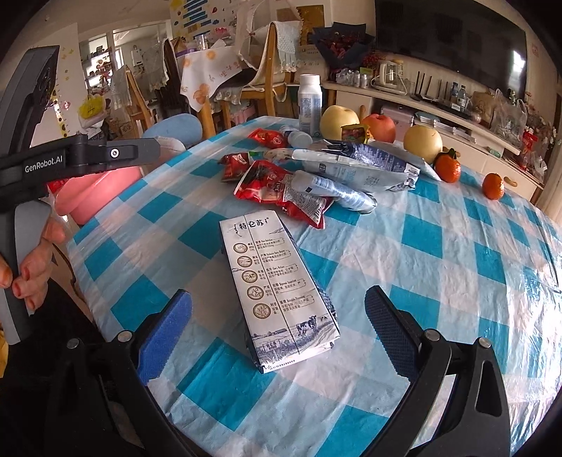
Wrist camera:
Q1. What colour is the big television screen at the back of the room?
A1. The television screen is black.

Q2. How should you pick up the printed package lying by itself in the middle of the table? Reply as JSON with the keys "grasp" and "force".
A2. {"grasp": "close the fingers across its narrow width, near the middle of its length", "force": "gentle, so the packaging isn't crushed"}

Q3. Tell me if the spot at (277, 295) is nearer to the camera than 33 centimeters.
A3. yep

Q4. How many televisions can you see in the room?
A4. Just one.

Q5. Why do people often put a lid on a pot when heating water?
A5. A lid keeps the heat in, so the water boils sooner.

